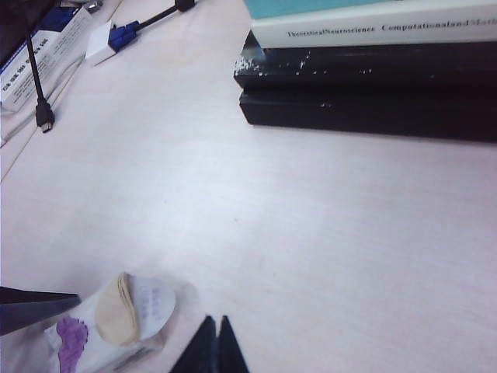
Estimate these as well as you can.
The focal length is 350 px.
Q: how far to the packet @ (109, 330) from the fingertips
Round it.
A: 16 cm
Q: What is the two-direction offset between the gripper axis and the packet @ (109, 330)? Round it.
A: 8 cm left; 12 cm down
